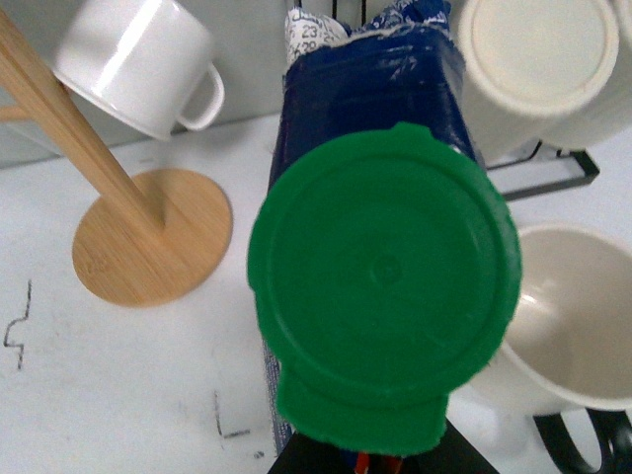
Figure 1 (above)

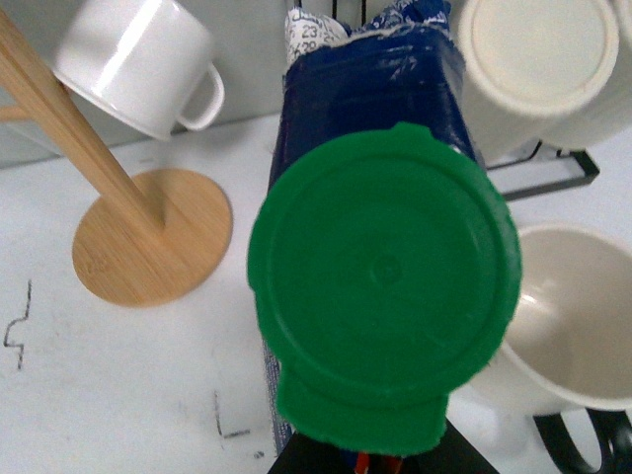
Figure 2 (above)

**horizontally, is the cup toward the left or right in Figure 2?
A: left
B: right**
A

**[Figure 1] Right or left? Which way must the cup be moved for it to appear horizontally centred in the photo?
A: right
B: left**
A

